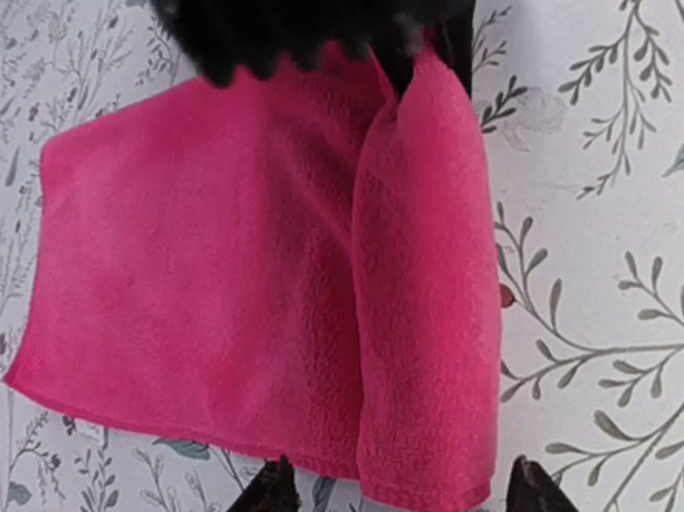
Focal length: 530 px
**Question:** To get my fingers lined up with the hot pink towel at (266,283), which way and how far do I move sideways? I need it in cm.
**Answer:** Left: 4.9 cm.

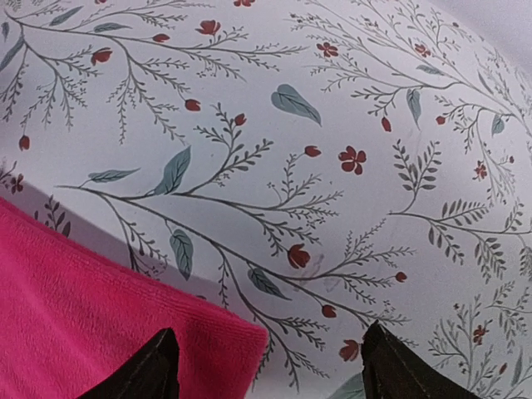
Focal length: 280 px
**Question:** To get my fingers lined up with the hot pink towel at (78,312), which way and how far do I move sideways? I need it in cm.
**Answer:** Left: 8.9 cm.

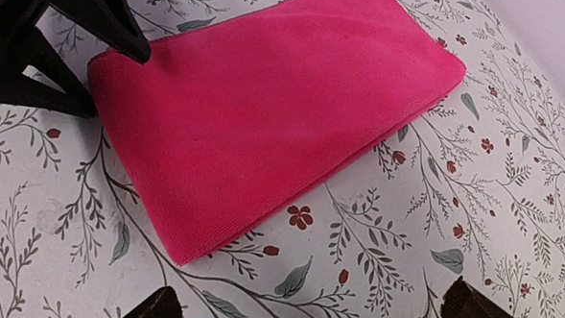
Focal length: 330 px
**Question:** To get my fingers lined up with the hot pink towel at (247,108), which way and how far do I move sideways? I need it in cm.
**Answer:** Left: 4.2 cm.

